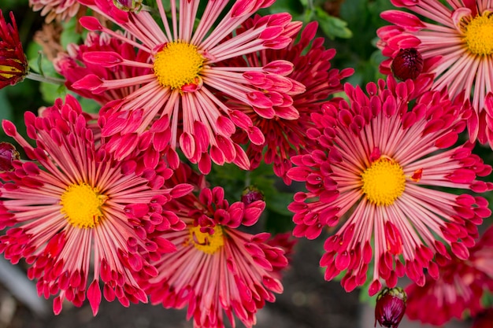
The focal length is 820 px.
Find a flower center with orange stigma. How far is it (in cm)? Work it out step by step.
Position in the image: (383, 182)
Endpoints: (376, 204), (390, 158)
Size in pixels = √((390 − 376)² + (204 − 158)²) = 48 px
Physical size ≈ 1.5 cm
Depth = focal length × physical size / size in pixels = 820 × 1.5 / 48 = 25.6 cm
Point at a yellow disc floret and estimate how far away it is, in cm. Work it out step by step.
Position in the image: (177, 64)
Endpoints: (157, 76), (199, 53)
Size in pixels = √((199 − 157)² + (76 − 53)²) = 48 px
Physical size ≈ 1.5 cm
Depth = focal length × physical size / size in pixels = 820 × 1.5 / 48 = 25.6 cm
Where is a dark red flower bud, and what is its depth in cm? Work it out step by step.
Position in the image: (407, 64)
Endpoints: (395, 77), (418, 51)
Size in pixels = √((418 − 395)² + (77 − 51)²) = 35 px
Physical size ≈ 1.0 cm
Depth = focal length × physical size / size in pixels = 820 × 1.0 / 35 = 23.4 cm
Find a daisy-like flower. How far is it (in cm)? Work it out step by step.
Position in the image: (388, 183)
Endpoints: (369, 293), (412, 81)
Size in pixels = √((412 − 369)² + (293 − 81)²) = 216 px
Physical size ≈ 6.6 cm
Depth = focal length × physical size / size in pixels = 820 × 6.6 / 216 = 25.1 cm
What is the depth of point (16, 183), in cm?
25.1
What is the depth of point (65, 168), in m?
0.258
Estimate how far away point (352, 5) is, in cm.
32.1
